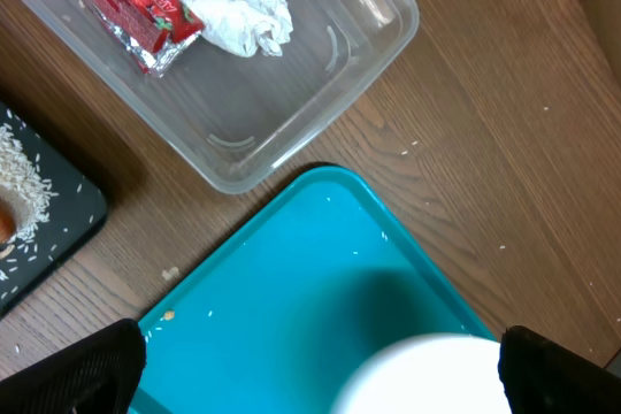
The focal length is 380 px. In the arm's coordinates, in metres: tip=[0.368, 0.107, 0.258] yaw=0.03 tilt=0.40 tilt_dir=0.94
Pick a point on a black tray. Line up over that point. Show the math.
Black tray: at (77, 207)
Where the gripper would land: (251, 206)
Offset right in the picture ≈ -0.139 m
Offset up in the picture ≈ 0.004 m
Picture right, in the arm's axes = (cos(yaw), sin(yaw)) = (cos(0.03), sin(0.03)) = (1.000, 0.030)
Picture up, in the arm's axes = (-sin(yaw), cos(yaw)) = (-0.030, 1.000)
Move = offset right * picture right + offset up * picture up = -0.139 * (1.000, 0.030) + 0.004 * (-0.030, 1.000) = (-0.139, 0.000) m
Target = tip + move = (0.368, 0.107) + (-0.139, 0.000) = (0.229, 0.107) m
Distance to move = sqrt((-0.139)^2 + 0.000^2) = 0.139 m
Lined up already (within 0.02 m)? 0.139 >= 0.02, so no
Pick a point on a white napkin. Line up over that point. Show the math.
White napkin: at (248, 23)
Where the gripper would land: (251, 206)
Offset right in the picture ≈ -0.003 m
Offset up in the picture ≈ 0.144 m
Picture right, in the arm's axes = (cos(yaw), sin(yaw)) = (cos(0.03), sin(0.03)) = (1.000, 0.030)
Picture up, in the arm's axes = (-sin(yaw), cos(yaw)) = (-0.030, 1.000)
Move = offset right * picture right + offset up * picture up = -0.003 * (1.000, 0.030) + 0.144 * (-0.030, 1.000) = (-0.007, 0.144) m
Target = tip + move = (0.368, 0.107) + (-0.007, 0.144) = (0.361, 0.251) m
Distance to move = sqrt((-0.007)^2 + 0.144^2) = 0.144 m
Lined up already (within 0.02 m)? 0.144 >= 0.02, so no
